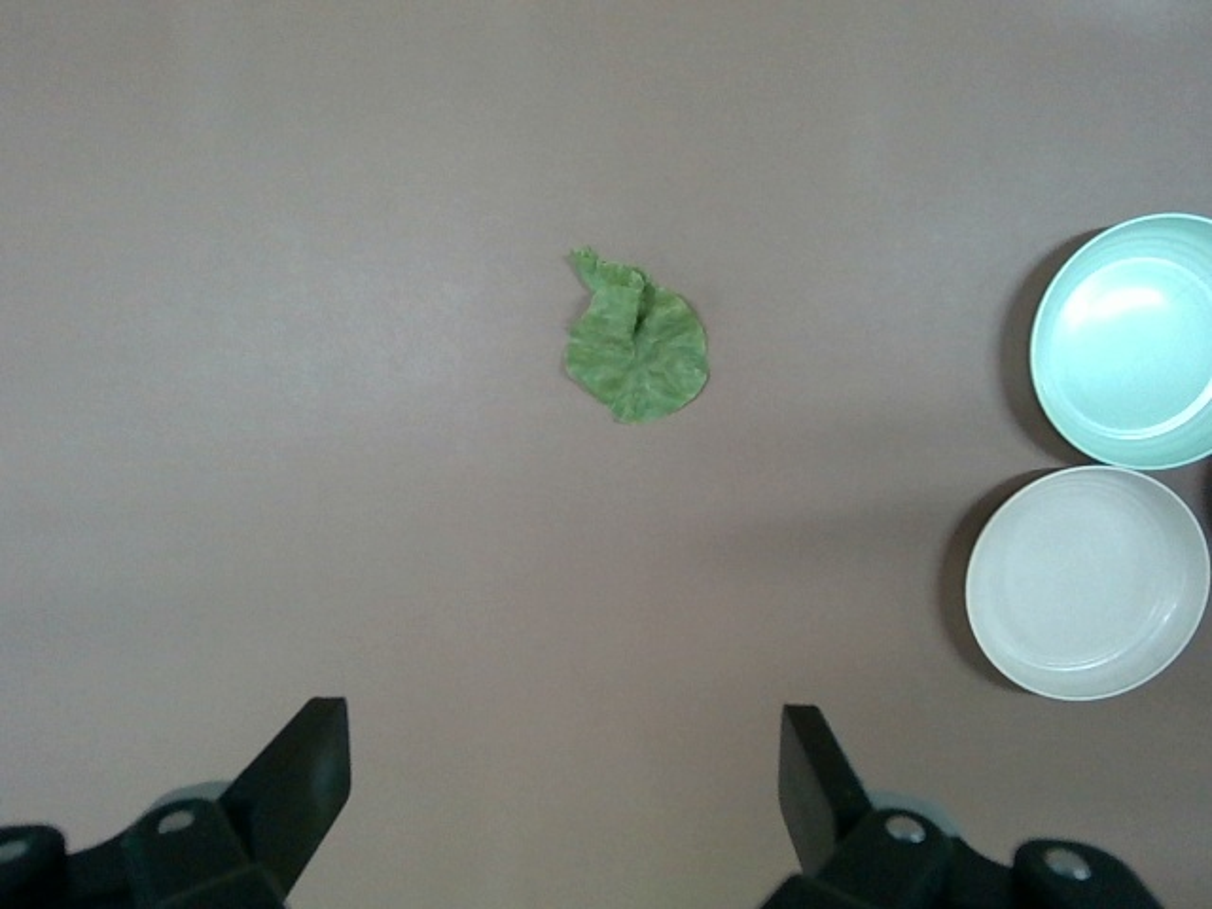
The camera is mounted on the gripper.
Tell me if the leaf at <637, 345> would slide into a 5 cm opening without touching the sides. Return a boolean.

False

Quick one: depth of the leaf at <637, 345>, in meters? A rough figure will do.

The depth is 0.59 m.

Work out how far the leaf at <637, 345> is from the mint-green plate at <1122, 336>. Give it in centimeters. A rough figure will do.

~39 cm

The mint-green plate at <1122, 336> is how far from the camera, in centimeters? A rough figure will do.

Roughly 58 cm from the viewpoint.

